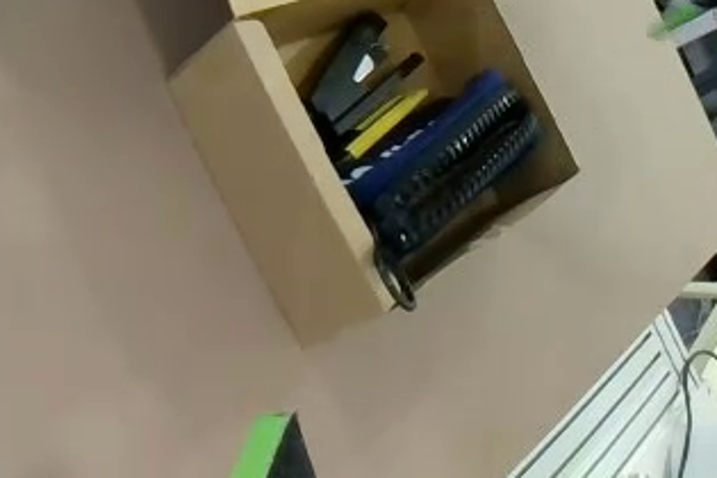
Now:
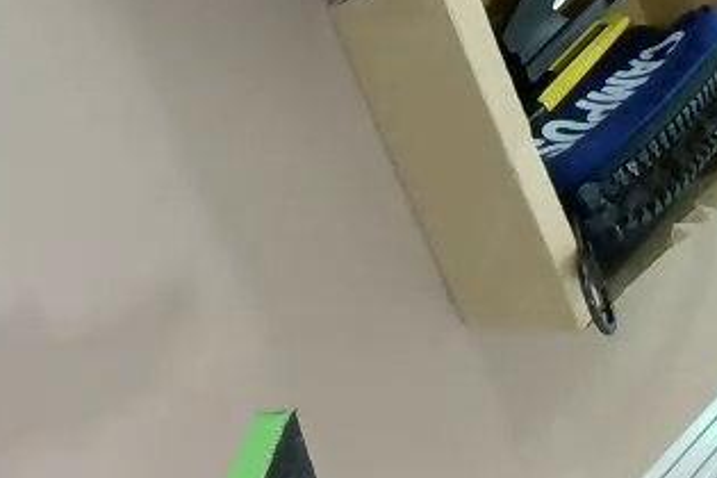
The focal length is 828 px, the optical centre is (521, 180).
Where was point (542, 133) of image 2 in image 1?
[350, 174]
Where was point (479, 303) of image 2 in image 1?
[307, 315]
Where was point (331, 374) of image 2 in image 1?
[184, 373]
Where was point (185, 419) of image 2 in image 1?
[62, 401]
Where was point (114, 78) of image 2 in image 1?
[2, 128]
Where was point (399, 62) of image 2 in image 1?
[222, 113]
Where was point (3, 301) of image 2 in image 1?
out of view
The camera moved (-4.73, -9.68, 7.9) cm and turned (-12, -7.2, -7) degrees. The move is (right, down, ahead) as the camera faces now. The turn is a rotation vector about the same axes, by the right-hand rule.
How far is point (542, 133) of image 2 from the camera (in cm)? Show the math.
Match in image 1: (350, 174)
Lens distortion: small
With the camera's turn undone = (350, 174) rotated by (12, 7.2, 7) degrees = (466, -15)
Disparity in y = -15 − 133 = -148 px
Pixels from centre = -15 − 180 = -195 px
Depth = (focal length × move down − pixels from centre × move ahead) / disparity = (828 × (-9.68) − (-195) × 7.9) / (-148) = (-8015.04 − (-1540.5)) / (-148) = -6474.54 / (-148) = 43.7 cm
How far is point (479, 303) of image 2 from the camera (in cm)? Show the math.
Match in image 1: (307, 315)
Lens distortion: small
With the camera's turn undone = (307, 315) rotated by (12, 7.2, 7) degrees = (413, 120)
Disparity in y = 120 − 303 = -183 px
Pixels from centre = 120 − 180 = -60 px
Depth = (focal length × move down − pixels from centre × move ahead) / disparity = (828 × (-9.68) − (-60) × 7.9) / (-183) = (-8015.04 − (-474)) / (-183) = -7541.04 / (-183) = 41.2 cm
